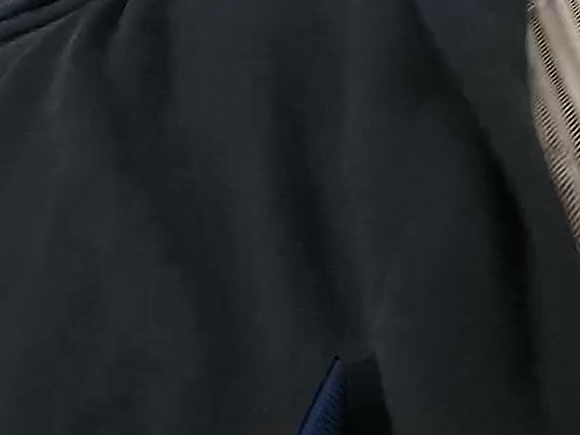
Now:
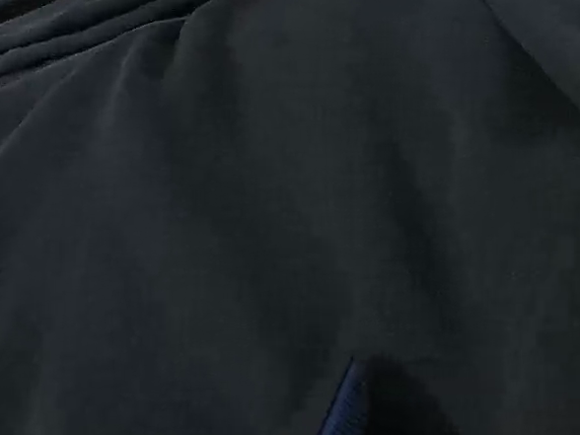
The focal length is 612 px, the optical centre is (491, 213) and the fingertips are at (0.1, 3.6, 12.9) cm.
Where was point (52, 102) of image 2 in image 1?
[11, 78]
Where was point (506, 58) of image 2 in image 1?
[406, 27]
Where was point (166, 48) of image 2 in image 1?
[112, 22]
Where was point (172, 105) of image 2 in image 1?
[116, 78]
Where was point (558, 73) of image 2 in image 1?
[449, 42]
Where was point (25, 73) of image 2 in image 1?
out of view
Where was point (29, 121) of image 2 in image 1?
out of view
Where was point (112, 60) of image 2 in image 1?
[64, 35]
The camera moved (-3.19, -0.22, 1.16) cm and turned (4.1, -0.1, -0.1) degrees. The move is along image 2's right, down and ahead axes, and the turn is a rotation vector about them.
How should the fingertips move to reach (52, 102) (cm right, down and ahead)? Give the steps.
Match in image 1: (11, 78)
Lens distortion: too large to triangulate
Depth by eye: about 17.0 cm
Right of the camera: about -15.2 cm
Down from the camera: about -3.9 cm
From the fingertips = (right, down, depth) - fingertips = (-15.2, -3.9, 17.0) - (0.1, 3.6, 12.9) = (-15.3, -7.5, 4.1) cm
If I closed now, would that point be between the fingertips? no
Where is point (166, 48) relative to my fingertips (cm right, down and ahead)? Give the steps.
Match in image 1: (112, 22)
Lens distortion: too large to triangulate
Depth by eye: about 18.7 cm
Right of the camera: about -11.4 cm
Down from the camera: about -5.8 cm
From the fingertips = (right, down, depth) - fingertips = (-11.4, -5.8, 18.7) - (0.1, 3.6, 12.9) = (-11.5, -9.4, 5.8) cm
If I closed now, would that point be between the fingertips? no
